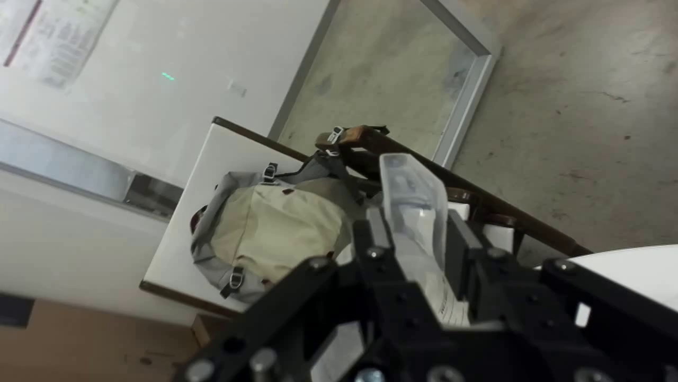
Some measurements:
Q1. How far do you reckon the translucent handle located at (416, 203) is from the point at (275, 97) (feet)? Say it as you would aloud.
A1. Four feet.

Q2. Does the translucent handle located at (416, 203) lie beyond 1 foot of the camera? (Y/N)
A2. N.

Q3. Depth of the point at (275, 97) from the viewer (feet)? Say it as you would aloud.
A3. Five feet.

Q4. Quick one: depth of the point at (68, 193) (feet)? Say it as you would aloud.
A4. Three feet.

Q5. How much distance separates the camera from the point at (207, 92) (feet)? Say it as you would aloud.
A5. Four feet.

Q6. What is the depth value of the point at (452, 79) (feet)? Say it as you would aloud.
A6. Six feet.

